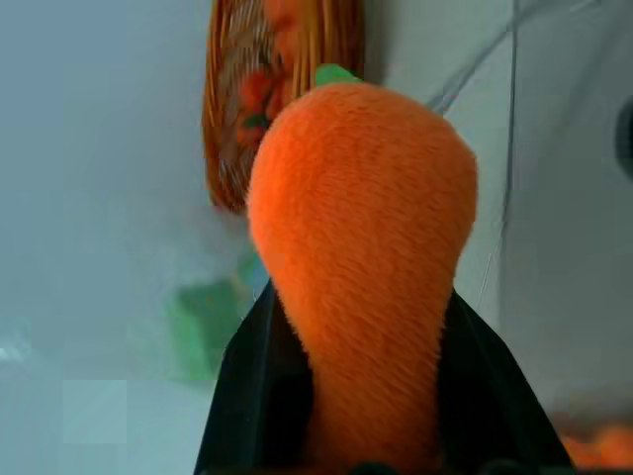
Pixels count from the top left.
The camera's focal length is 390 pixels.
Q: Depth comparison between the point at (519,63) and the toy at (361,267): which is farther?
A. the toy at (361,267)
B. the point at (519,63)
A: B. the point at (519,63)
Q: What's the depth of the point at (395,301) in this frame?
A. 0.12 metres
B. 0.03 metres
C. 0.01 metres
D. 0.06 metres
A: D. 0.06 metres
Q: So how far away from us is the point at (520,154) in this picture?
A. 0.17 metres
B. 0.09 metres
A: A. 0.17 metres
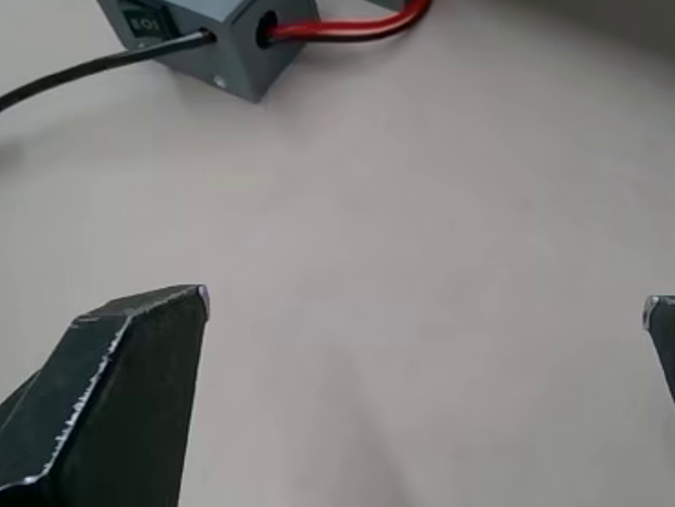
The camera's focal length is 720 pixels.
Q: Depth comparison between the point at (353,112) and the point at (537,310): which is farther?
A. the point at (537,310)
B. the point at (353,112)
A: B. the point at (353,112)
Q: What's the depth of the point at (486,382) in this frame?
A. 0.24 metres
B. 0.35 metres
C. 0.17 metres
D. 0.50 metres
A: C. 0.17 metres
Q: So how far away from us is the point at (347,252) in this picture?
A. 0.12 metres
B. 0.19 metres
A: B. 0.19 metres
